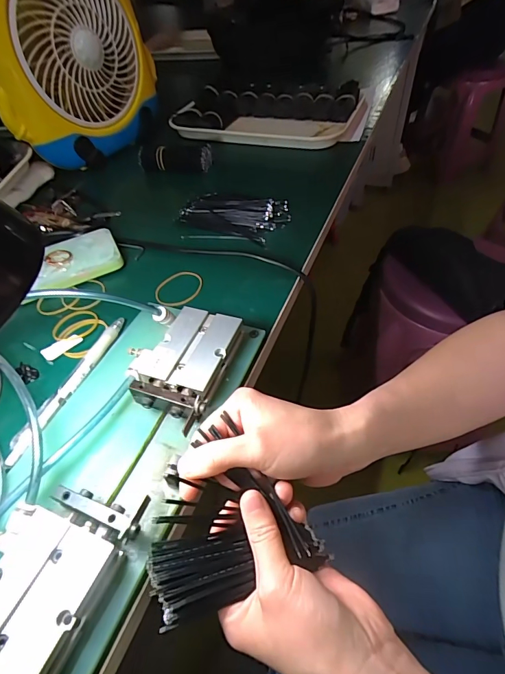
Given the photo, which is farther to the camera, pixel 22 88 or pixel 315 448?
pixel 22 88

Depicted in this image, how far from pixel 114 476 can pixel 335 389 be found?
82.1cm

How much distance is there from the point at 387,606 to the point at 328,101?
2.311ft

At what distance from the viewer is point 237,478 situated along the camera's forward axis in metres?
0.239

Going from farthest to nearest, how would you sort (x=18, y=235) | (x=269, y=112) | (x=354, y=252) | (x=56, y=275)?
(x=354, y=252), (x=269, y=112), (x=56, y=275), (x=18, y=235)

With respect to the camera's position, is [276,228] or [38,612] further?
[276,228]

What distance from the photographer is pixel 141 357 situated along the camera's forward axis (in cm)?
30.1

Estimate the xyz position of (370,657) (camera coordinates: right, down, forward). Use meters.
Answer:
(0.058, 0.159, 0.190)

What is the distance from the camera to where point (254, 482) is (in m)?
0.235

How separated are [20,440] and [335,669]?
0.241 meters

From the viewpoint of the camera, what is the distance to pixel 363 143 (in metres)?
0.588

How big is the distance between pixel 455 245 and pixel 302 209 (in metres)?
0.429

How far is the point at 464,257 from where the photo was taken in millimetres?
739

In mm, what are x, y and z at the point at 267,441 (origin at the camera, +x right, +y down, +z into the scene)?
(9, 62, 227)

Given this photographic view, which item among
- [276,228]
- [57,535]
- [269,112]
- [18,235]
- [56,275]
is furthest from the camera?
[269,112]

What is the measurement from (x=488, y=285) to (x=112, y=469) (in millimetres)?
740

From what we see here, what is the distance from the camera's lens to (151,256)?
0.431 metres

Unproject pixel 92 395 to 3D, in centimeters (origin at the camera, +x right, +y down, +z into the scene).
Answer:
(-12.1, 4.5, 29.2)

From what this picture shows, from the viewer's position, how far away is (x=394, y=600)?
39.8 centimetres

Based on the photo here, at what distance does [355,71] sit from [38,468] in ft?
3.611

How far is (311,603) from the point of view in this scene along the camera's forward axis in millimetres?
196

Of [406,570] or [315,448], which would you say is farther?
[406,570]

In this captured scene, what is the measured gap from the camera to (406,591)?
0.399 m
